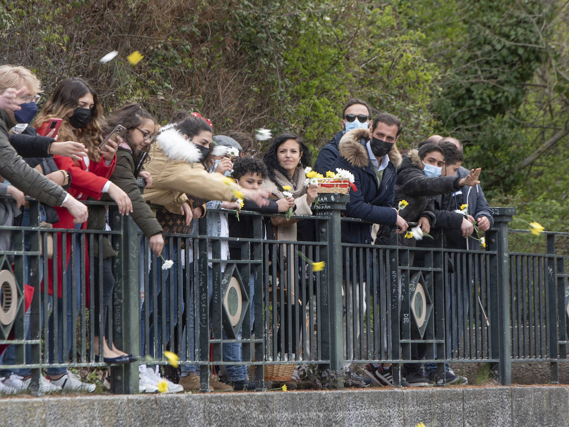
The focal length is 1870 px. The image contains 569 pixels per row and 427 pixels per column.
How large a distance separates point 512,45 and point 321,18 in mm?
9376

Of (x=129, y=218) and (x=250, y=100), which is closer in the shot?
(x=129, y=218)

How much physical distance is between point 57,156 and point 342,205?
2.54 meters

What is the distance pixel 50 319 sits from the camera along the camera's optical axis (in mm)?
10263

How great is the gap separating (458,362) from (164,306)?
460 cm

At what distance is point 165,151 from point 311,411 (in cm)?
186

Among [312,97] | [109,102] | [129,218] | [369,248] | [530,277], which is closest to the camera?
[129,218]

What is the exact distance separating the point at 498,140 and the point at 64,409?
2797cm

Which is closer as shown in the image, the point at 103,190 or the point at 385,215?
the point at 103,190

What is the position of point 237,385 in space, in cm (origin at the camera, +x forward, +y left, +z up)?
(1209, 30, -111)

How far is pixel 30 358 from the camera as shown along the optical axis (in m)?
9.74

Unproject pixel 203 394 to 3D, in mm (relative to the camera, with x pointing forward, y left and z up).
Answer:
(10597, 458, -1029)

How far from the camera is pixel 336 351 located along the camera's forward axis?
41.6ft

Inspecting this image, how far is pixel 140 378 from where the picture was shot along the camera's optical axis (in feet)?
37.3

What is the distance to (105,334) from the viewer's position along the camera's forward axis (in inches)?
422

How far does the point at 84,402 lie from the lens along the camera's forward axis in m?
9.37

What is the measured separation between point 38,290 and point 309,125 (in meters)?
17.7

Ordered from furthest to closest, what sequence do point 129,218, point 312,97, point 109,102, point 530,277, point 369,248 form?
point 312,97
point 109,102
point 530,277
point 369,248
point 129,218

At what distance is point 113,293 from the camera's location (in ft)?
35.0

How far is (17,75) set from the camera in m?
10.2

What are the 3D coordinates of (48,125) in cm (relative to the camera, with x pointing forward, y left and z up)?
(1118, 141, 53)

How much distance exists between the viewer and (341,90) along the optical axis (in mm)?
28206
